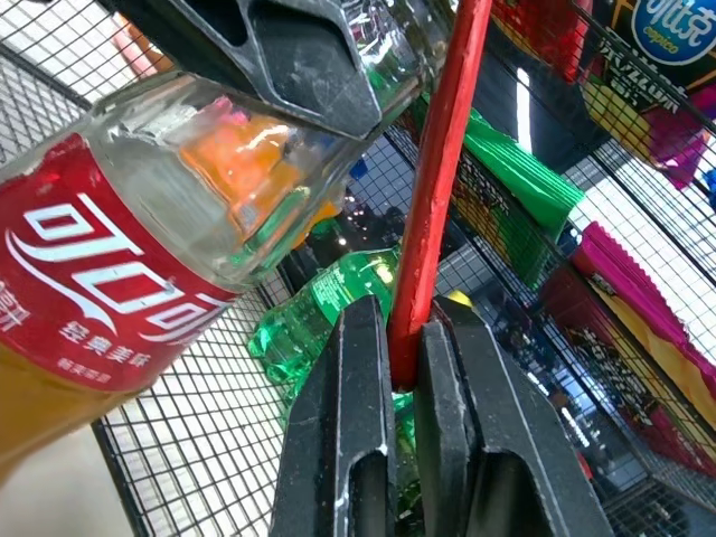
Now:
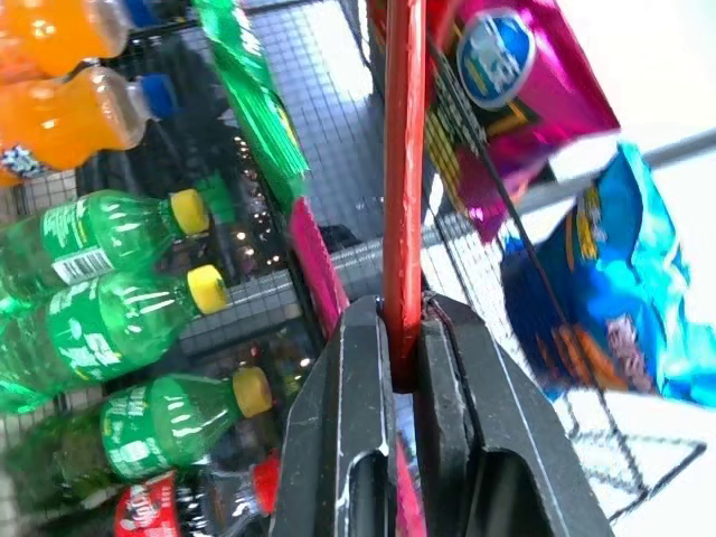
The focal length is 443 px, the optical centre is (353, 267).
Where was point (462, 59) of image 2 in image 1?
[638, 28]
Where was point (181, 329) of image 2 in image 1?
hidden
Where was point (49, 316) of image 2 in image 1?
hidden
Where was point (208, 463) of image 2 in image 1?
hidden
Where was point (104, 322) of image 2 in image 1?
hidden
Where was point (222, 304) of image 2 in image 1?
hidden
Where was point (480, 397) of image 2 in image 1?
on the gripper
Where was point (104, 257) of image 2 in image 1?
hidden
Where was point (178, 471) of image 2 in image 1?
hidden
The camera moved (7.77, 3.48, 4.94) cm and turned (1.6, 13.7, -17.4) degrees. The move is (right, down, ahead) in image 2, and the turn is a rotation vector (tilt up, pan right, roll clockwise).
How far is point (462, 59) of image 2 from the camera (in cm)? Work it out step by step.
In image 1: (638, 28)
Lens distortion: small
Without the rotation = (638, 28) rotated by (-1.6, -13.7, 17.4) degrees = (551, 140)
Disparity in x = 551 − 462 = 89 px
Pixels from centre = 551 − 353 = 198 px
Depth = (focal length × move right − pixels from centre × move ahead) / disparity = (443 × 7.77 − 198 × 4.94) / 89 = (3442.11 − 978.12) / 89 = 2463.99 / 89 = 27.7 cm
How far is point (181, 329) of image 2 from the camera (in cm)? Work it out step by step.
In image 1: hidden, so can't triangulate
Depth ≈ 28.4 cm
